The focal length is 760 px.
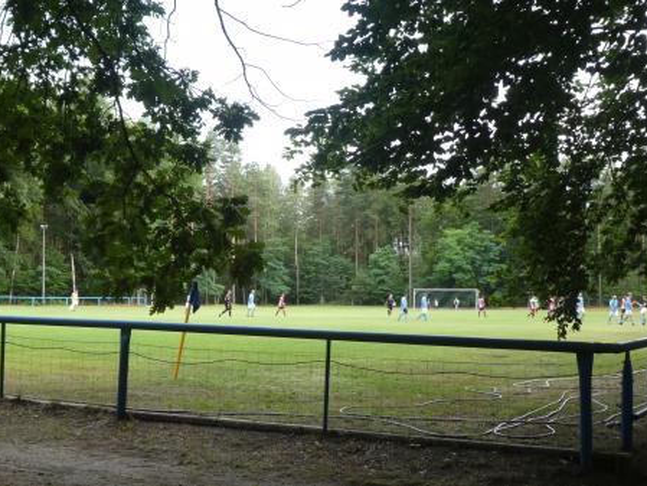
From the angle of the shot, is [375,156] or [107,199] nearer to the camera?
[107,199]

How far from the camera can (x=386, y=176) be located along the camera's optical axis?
30.3 feet

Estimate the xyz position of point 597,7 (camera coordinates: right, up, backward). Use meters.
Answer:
(2.52, 2.16, -7.02)

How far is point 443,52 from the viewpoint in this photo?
782 cm

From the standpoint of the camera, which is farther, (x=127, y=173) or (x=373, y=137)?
(x=373, y=137)

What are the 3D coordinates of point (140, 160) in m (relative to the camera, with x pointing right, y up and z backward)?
(-1.65, 0.74, -6.81)

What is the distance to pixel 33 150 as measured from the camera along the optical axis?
7.00 metres

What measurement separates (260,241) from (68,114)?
2670mm

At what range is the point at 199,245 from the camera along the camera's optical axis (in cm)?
607

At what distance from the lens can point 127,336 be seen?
8.70 m

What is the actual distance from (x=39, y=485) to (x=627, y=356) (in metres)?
5.12

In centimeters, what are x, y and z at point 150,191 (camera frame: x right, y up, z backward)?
(-150, 45, -655)

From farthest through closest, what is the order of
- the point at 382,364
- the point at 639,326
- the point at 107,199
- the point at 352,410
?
the point at 639,326 → the point at 382,364 → the point at 352,410 → the point at 107,199

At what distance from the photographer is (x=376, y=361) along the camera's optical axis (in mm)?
15645

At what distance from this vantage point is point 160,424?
27.5 feet

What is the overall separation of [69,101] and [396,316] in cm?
4601

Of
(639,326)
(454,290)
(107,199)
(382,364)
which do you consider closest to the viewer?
(107,199)

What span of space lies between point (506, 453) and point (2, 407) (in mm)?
6115

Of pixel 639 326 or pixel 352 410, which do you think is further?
pixel 639 326

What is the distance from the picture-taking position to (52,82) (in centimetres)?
712

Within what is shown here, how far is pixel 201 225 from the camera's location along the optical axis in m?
6.14

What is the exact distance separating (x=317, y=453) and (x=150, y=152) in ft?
10.6

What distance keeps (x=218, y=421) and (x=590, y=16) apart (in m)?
5.56
